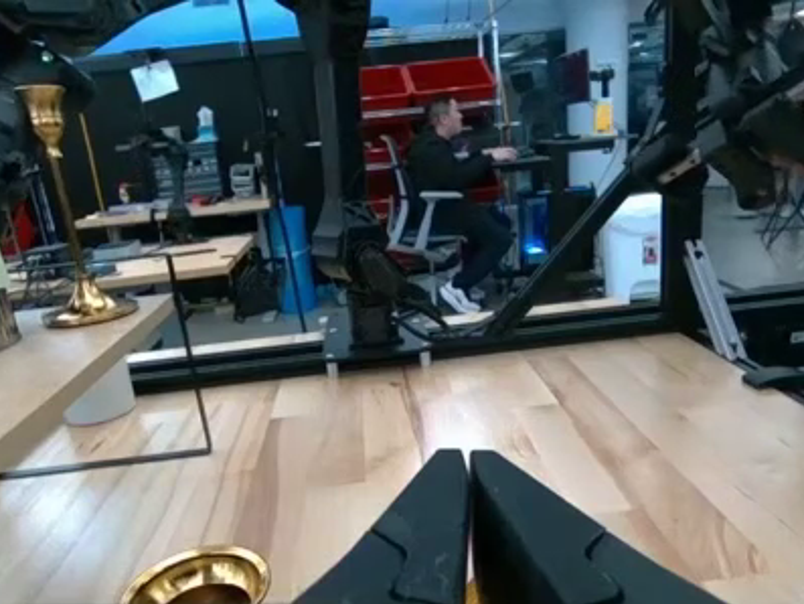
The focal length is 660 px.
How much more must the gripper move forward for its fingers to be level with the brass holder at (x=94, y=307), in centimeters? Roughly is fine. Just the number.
37
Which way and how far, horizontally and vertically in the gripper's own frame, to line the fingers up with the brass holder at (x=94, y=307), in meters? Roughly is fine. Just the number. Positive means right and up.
[-0.24, -0.06]
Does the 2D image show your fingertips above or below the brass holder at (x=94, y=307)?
below
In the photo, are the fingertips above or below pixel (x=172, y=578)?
above
